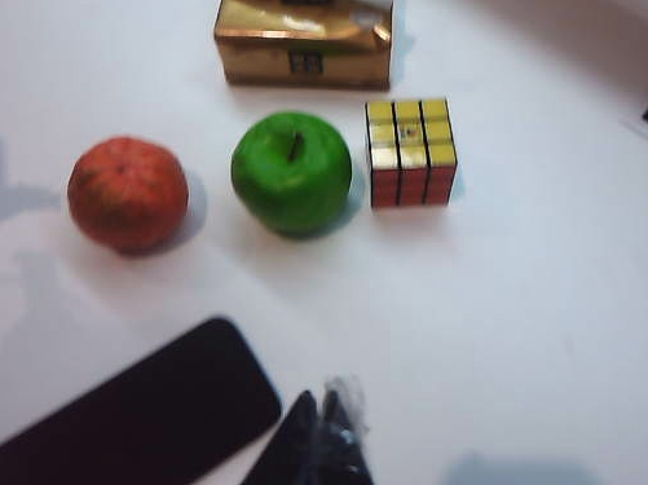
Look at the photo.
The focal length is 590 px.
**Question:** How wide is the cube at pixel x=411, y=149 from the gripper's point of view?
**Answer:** Approx. 5.7 centimeters

